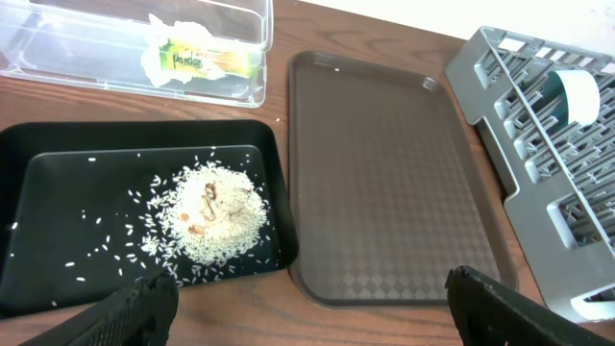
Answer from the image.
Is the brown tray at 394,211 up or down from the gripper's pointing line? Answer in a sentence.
To aim directly at the brown tray at 394,211, the end effector must shift, in its own frame, down.
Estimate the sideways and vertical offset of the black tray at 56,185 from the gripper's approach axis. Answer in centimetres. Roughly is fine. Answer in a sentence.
Aligning the claw with the black tray at 56,185 in the tool frame takes 27 cm to the left and 8 cm down.
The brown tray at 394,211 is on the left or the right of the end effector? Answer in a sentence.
To bring the tool in line with the brown tray at 394,211, nudge it right.
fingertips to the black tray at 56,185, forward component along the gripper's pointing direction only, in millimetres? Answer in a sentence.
Counting only the direction the gripper points, the black tray at 56,185 is ahead of the jaw tips by 216 mm.
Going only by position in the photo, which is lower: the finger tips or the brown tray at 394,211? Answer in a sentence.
The finger tips are lower in the photo.
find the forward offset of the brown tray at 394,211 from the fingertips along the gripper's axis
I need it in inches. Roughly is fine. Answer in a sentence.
The fingertips would draw even with the brown tray at 394,211 after a forward move of 11 in.
